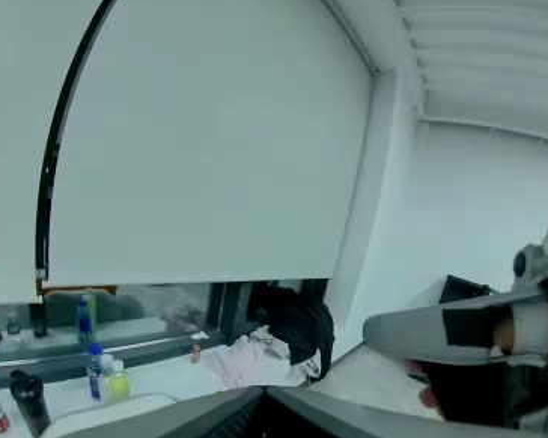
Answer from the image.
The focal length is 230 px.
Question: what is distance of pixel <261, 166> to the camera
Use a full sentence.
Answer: Pixel <261, 166> sits 101.8 centimeters from the camera.

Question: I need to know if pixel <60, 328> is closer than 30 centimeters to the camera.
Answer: No.

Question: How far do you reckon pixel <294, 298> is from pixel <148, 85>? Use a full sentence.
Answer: Pixel <294, 298> and pixel <148, 85> sit about 159.9 centimeters from each other.

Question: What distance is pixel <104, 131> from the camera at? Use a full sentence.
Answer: Looking through the camera, pixel <104, 131> is about 56.0 centimeters away.

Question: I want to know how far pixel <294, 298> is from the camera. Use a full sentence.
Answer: The distance between the camera and pixel <294, 298> comes out to 171.1 centimeters.

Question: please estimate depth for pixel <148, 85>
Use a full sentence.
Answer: The distance between the lens and pixel <148, 85> is 63.6 centimeters.

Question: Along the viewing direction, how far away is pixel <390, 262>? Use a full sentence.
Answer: In camera coordinates, pixel <390, 262> has a depth of 235.1 centimeters.

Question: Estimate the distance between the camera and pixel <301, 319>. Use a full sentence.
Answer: Pixel <301, 319> is at a depth of 122.1 centimeters.

